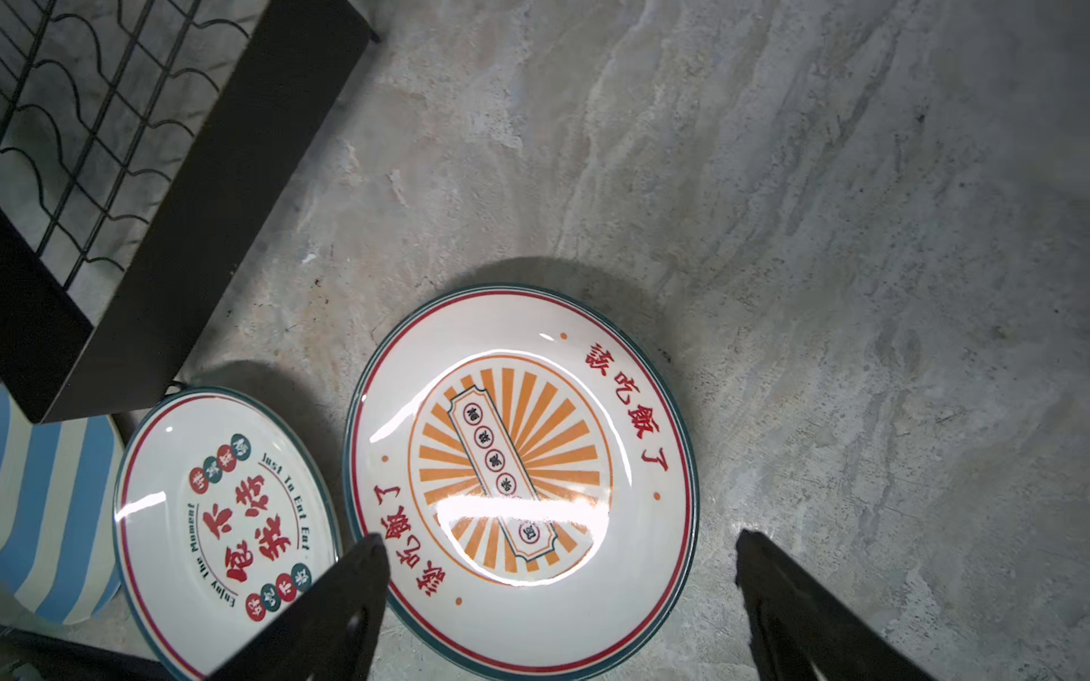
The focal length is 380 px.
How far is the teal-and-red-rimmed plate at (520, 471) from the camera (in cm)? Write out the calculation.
True size: about 20.4 cm
Edges: (344, 481), (696, 481)
Size in the image = 696 - 344 = 352 px
Depth = focal length * true size / size in the image = 380 * 20.4 / 352 = 22.0 cm
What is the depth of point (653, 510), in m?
0.20
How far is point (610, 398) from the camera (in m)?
0.21
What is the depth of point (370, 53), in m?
0.25
